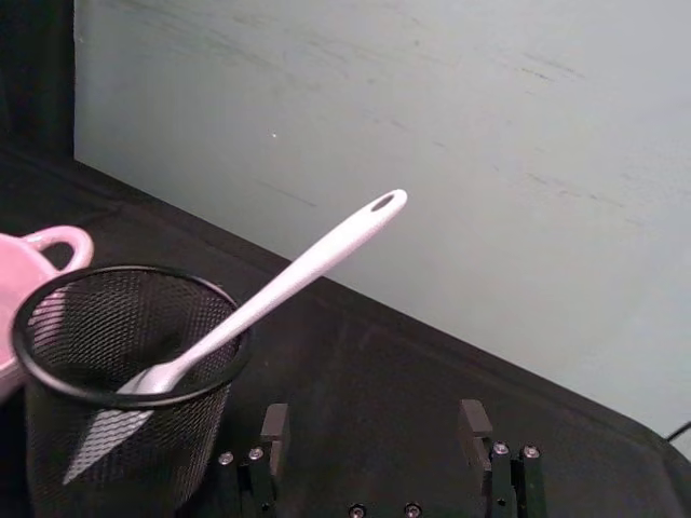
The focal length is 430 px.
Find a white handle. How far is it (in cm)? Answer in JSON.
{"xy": [353, 232], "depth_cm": 17.7}
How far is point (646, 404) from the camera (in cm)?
73.0
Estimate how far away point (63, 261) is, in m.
0.350
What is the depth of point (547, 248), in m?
0.679
